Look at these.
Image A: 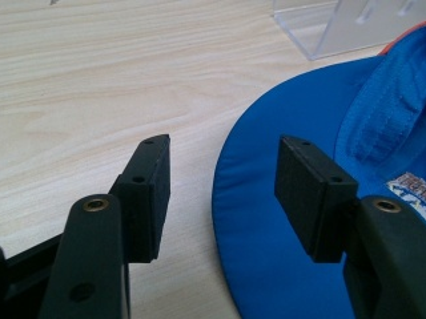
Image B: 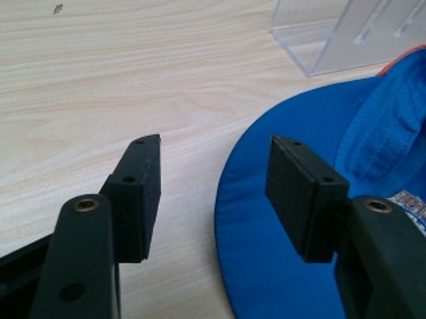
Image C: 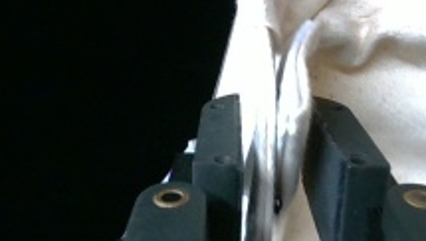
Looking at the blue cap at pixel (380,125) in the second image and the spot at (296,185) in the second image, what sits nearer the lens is the spot at (296,185) in the second image.
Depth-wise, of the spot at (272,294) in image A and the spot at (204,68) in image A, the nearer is the spot at (272,294) in image A.
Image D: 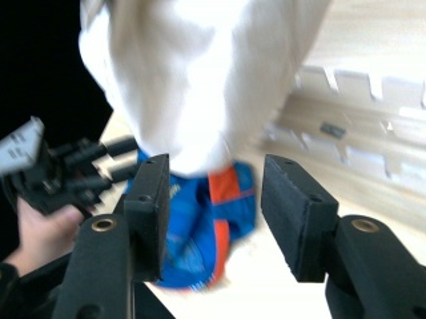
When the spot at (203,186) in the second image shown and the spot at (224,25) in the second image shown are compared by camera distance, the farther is the spot at (224,25) in the second image shown.
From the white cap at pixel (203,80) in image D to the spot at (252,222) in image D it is 20.0 centimeters.
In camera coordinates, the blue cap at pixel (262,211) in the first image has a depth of 13.8 centimeters.
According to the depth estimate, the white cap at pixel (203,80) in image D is 18.5 centimeters from the camera.
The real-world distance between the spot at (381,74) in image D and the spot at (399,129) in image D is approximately 6.7 centimeters.
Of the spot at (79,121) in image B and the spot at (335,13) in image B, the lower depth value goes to the spot at (79,121) in image B.
